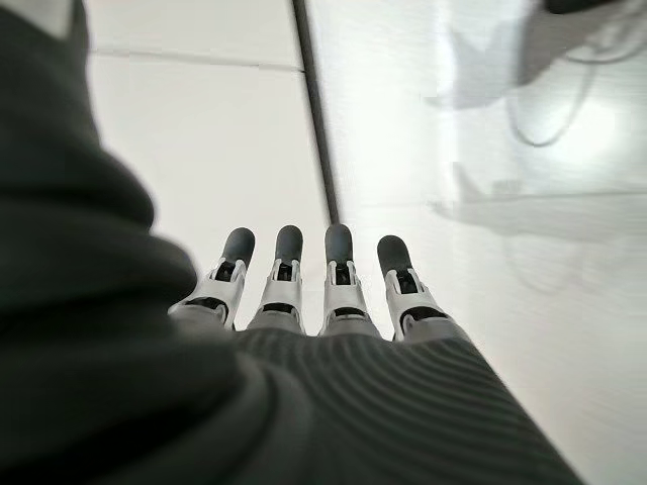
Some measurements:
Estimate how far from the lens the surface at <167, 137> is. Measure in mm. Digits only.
361
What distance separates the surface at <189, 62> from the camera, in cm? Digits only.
38.2
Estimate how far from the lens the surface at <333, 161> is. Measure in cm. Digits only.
57.5
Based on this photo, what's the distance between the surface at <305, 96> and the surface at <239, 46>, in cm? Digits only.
14.8
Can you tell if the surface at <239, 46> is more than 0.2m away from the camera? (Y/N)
Y
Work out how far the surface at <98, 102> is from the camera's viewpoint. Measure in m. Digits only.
0.306
